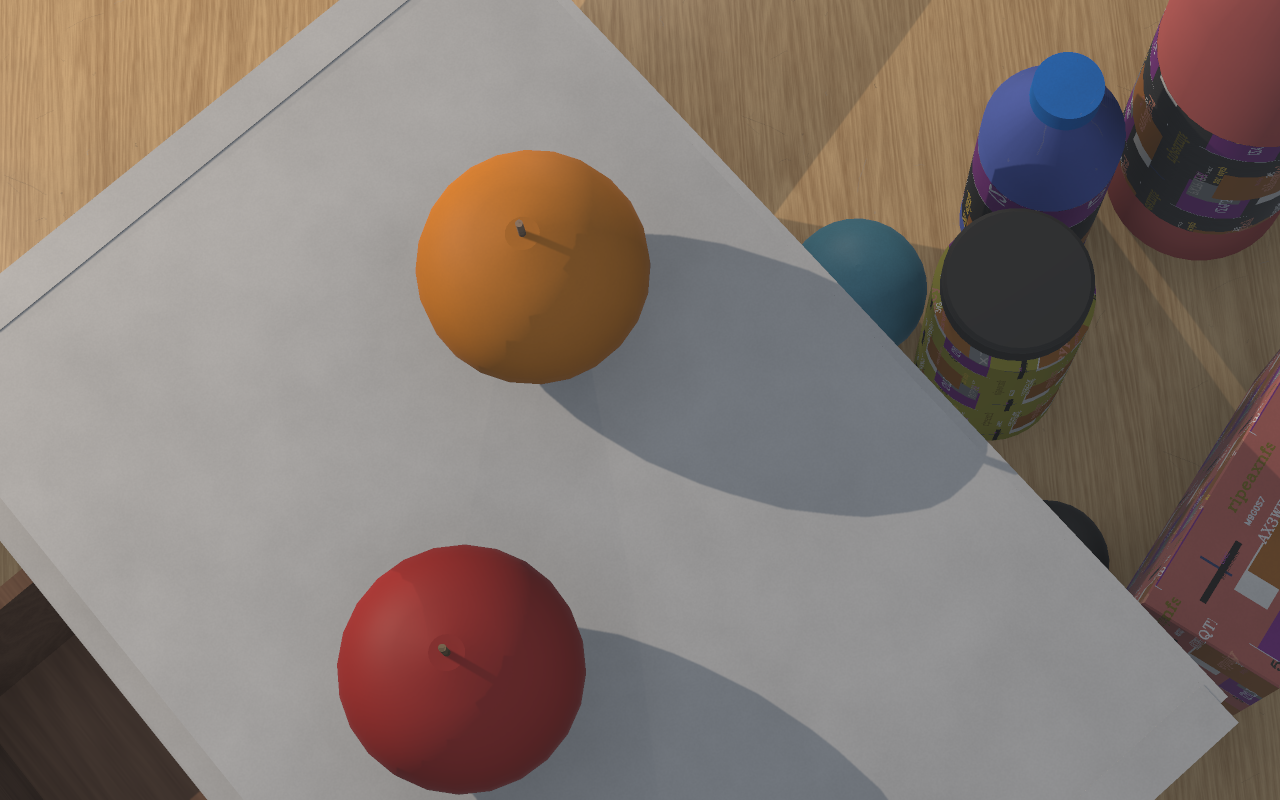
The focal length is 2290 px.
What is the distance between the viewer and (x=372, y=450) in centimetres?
80.5

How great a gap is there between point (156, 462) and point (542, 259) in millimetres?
168

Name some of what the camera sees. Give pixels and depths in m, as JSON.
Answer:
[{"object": "jar", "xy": [1006, 318], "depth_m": 0.953}]

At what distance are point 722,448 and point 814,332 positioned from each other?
0.174ft

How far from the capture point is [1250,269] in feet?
3.643

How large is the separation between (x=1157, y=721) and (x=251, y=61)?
2.008ft

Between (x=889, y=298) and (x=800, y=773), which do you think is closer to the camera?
(x=800, y=773)

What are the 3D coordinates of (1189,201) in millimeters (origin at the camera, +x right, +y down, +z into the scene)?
(250, -90, 1042)

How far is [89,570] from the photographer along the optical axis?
800 mm

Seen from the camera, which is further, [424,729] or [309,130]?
[309,130]

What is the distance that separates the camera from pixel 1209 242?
1.086 meters

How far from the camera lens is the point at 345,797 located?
30.54 inches

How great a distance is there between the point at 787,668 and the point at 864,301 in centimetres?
30.9

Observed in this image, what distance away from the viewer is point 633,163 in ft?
2.713

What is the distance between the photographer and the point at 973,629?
0.778 m

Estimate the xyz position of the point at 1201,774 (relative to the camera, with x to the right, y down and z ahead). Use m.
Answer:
(0.258, 0.172, 1.052)

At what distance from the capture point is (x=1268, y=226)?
109.9cm
